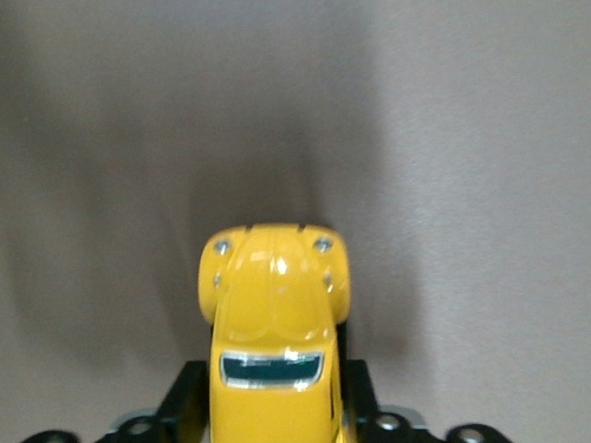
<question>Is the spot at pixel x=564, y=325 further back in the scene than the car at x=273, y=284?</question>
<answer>Yep.</answer>
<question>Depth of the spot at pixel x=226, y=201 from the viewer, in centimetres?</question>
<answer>About 15.2 centimetres.</answer>
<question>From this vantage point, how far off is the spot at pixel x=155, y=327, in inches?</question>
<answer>6.2 inches.</answer>
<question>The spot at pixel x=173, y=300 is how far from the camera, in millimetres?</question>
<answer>Somewhere near 157 millimetres.</answer>
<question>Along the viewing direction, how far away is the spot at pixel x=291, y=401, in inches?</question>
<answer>Its depth is about 4.6 inches.</answer>
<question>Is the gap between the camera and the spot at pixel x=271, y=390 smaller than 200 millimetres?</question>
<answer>Yep.</answer>
